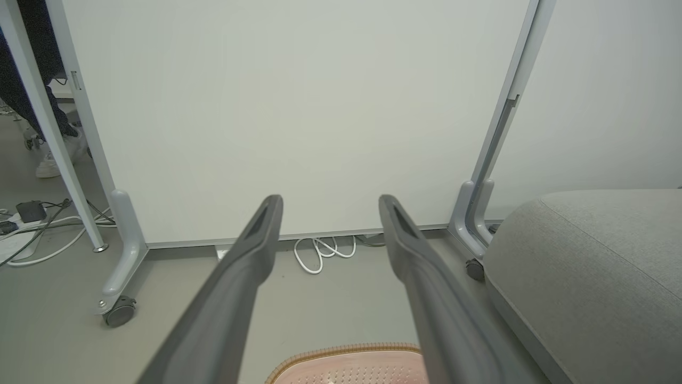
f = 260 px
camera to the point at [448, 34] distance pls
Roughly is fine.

Maybe 59cm.

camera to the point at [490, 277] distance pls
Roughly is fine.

Maybe 62cm.

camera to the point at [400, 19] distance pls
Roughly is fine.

Maybe 55cm.

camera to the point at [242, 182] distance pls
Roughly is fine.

Maybe 66cm.

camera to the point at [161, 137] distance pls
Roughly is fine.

Maybe 57cm.

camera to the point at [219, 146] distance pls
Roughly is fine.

Maybe 61cm.

